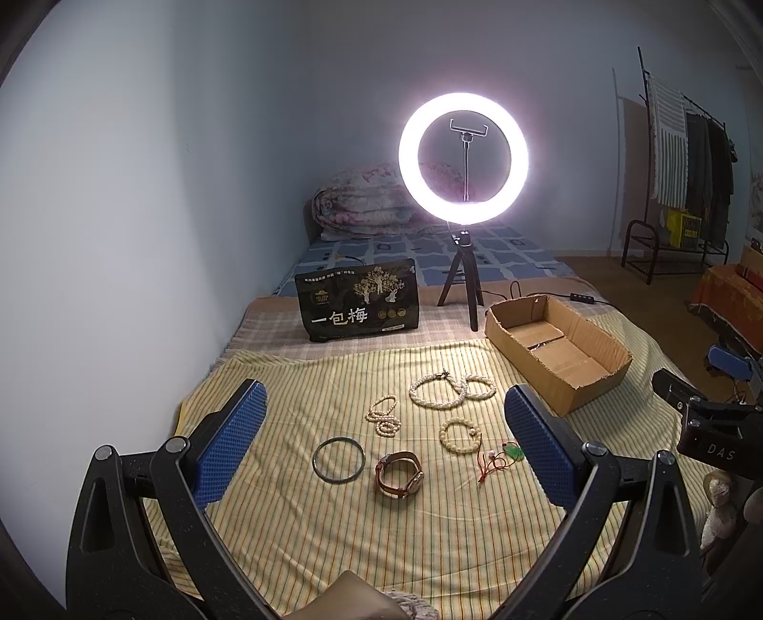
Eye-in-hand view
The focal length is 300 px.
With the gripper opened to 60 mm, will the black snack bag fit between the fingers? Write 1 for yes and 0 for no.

0

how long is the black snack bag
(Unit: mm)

238

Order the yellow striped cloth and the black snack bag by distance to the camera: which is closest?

yellow striped cloth

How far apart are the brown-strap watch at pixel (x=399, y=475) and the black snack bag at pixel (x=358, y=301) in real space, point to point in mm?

345

